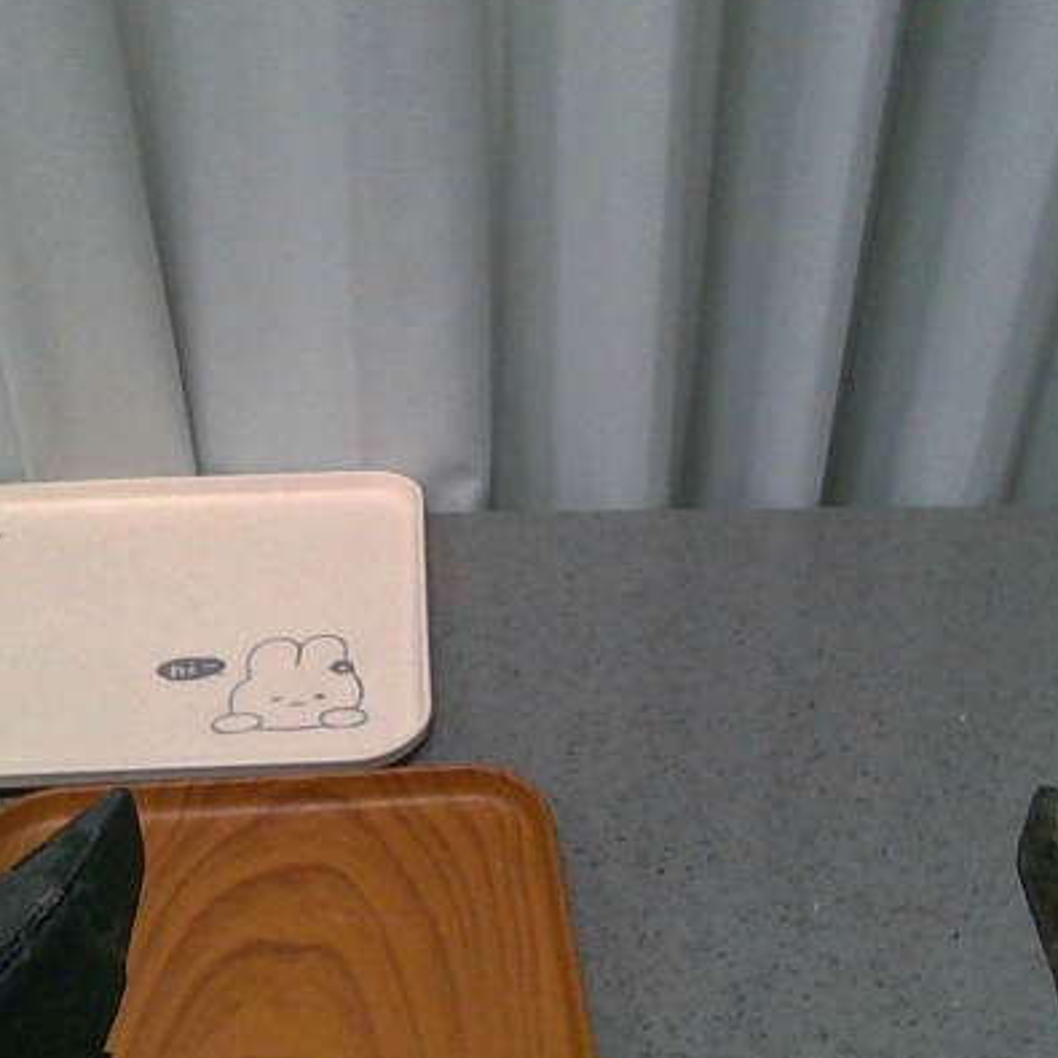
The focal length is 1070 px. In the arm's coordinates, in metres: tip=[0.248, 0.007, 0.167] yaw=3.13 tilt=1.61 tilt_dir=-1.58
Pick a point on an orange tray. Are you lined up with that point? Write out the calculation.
Orange tray: at (325, 995)
Going straight down, the gripper lands: below the picture
Gap right in the picture ≈ -0.065 m
Gap up in the picture ≈ 0.169 m
Picture right, in the arm's axes = (cos(yaw), sin(yaw)) = (cos(3.13), sin(3.13)) = (-1.000, 0.012)
Picture up, in the arm's axes = (-sin(yaw), cos(yaw)) = (-0.012, -1.000)
Move = gap right * picture right + gap up * picture up = -0.065 * (-1.000, 0.012) + 0.169 * (-0.012, -1.000) = (0.063, -0.170) m
Goal = tip + move = (0.248, 0.007) + (0.063, -0.170) = (0.311, -0.163) m
Length of the move = sqrt(0.063^2 + (-0.170)^2) = 0.181 m
Lined up (within 0.02 m)? 0.181 >= 0.02, so no
